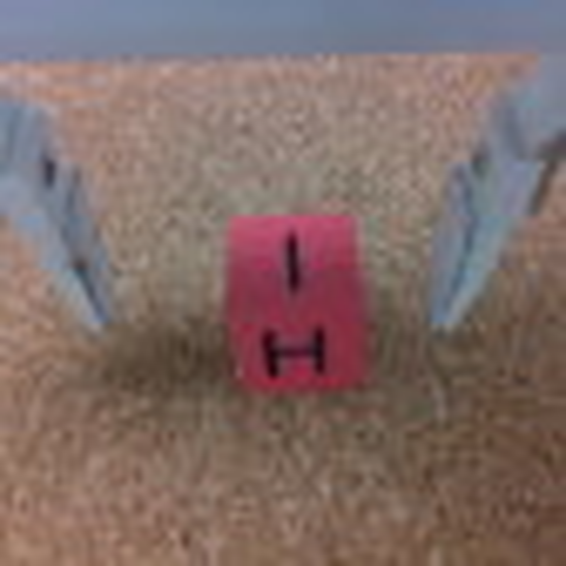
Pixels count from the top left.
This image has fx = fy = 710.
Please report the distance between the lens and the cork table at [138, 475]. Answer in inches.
About 7.3 inches.

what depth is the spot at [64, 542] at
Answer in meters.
0.175 meters from the camera.

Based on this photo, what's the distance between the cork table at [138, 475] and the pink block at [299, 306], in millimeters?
They're about 66 millimeters apart.

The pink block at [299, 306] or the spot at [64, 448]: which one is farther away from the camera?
The spot at [64, 448] is further away.

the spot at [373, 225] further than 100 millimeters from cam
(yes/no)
yes

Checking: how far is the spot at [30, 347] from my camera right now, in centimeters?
Close to 21.6 centimeters.

